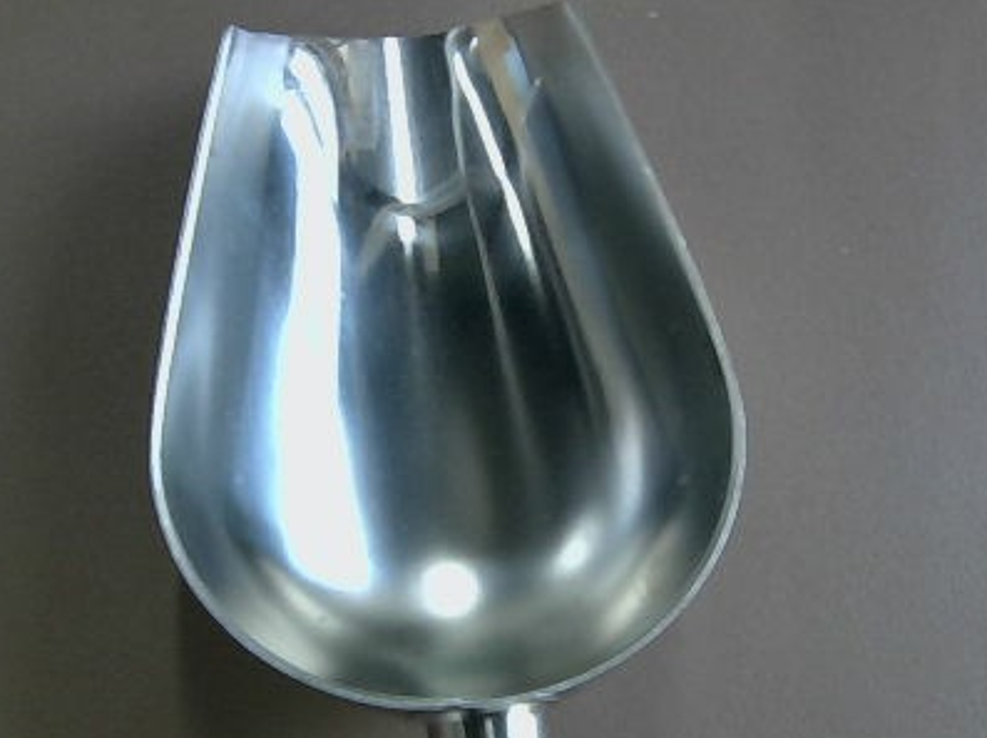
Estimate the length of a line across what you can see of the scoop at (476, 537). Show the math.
Actual size ≈ 8.8 cm
Opposite edges: (167, 537), (724, 537)
Size in pixels = 724 - 167 = 557 px
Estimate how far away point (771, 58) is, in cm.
24.8
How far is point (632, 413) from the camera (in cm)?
20.4
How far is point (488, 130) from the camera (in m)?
0.224
